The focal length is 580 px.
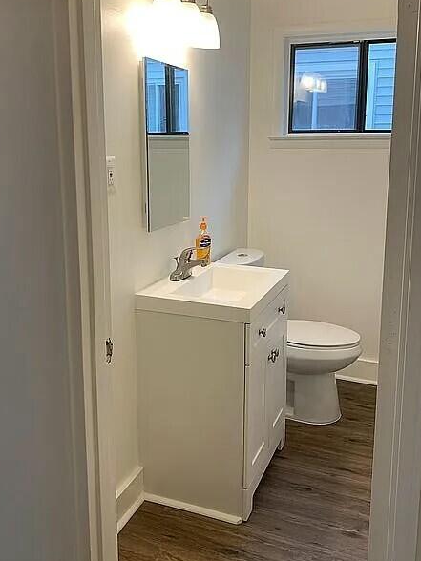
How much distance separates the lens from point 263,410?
240cm

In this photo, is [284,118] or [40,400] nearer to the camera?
[40,400]

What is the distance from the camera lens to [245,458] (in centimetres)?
225

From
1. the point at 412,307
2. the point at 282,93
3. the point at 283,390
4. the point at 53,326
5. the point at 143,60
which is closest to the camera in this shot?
the point at 412,307

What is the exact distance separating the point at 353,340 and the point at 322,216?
83 cm

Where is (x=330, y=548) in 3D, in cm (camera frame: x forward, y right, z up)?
(218, 44, -98)

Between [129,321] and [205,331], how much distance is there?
0.30 metres

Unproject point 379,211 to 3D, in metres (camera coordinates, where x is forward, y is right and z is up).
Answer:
(3.28, 0.97, 0.40)

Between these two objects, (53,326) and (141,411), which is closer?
(53,326)

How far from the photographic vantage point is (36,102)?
1.34m

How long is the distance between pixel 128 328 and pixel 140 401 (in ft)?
1.08

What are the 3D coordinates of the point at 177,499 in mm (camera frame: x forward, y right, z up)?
(2418, -137, -895)

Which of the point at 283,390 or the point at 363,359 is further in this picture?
the point at 363,359

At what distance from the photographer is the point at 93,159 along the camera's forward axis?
1.39m

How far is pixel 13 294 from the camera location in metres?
1.50

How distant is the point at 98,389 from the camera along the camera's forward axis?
153 centimetres

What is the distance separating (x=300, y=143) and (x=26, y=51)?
2.26 meters

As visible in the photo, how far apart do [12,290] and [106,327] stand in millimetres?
259

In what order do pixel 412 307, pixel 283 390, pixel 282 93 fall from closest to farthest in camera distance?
pixel 412 307
pixel 283 390
pixel 282 93

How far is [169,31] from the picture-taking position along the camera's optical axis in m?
2.16

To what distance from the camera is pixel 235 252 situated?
3.25m

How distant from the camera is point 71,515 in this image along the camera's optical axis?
1589mm

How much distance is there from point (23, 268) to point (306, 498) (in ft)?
5.31
